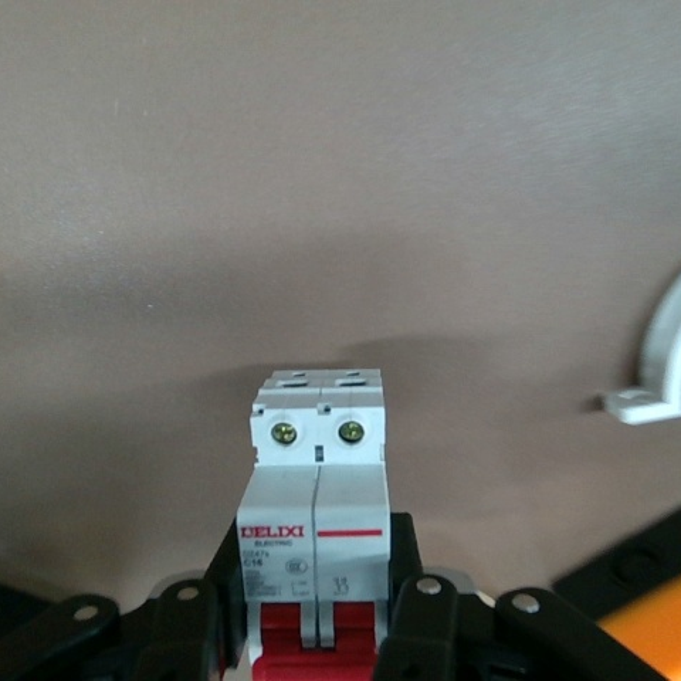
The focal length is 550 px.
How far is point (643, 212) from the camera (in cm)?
19.4
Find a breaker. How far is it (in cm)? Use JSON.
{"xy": [315, 504], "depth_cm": 13.3}
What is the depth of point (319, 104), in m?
0.188
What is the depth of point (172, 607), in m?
0.110
